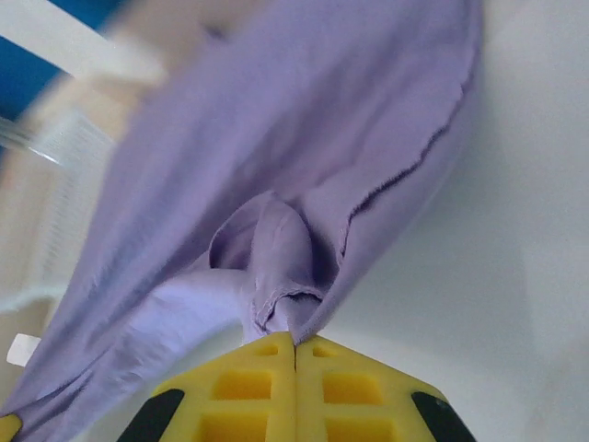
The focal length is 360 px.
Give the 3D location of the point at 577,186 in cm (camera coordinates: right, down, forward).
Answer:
(18.0, -2.2, 22.6)

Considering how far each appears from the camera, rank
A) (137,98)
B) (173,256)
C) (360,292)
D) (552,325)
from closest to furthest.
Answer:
(552,325) < (360,292) < (173,256) < (137,98)

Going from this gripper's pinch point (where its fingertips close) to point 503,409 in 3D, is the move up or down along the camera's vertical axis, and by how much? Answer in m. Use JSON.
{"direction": "down", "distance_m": 0.081}

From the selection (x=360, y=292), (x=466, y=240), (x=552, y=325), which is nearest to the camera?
(x=552, y=325)

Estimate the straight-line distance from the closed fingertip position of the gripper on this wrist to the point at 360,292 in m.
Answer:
0.215

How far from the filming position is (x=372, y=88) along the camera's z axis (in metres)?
0.300

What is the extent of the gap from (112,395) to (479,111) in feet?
1.385

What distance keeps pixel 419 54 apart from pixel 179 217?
0.260 m

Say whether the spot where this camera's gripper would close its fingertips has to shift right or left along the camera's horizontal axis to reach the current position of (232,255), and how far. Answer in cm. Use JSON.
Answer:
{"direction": "left", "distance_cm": 5.4}

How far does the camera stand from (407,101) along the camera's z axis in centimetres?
27.6

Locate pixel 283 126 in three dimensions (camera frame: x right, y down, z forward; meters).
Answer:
(-0.008, -0.083, 0.318)

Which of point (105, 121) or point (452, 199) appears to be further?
point (105, 121)

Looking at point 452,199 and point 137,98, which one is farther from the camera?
point 137,98

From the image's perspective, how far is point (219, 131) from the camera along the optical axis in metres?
0.357

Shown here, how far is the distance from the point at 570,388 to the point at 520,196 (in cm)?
11.9

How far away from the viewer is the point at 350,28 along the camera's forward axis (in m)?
0.311

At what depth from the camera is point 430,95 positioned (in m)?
0.269

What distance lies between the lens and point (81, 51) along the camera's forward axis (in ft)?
1.907

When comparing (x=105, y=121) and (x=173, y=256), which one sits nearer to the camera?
(x=173, y=256)

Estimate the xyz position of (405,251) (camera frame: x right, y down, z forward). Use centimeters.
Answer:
(8.9, 2.4, 28.6)

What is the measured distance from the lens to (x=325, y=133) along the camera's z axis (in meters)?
0.308

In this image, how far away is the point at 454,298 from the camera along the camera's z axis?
253 millimetres

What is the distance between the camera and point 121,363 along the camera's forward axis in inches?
13.79

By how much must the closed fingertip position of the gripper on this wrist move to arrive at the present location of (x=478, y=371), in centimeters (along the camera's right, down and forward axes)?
(11.8, 6.3, 13.7)

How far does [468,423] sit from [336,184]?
177mm

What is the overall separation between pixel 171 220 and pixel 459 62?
0.957 ft
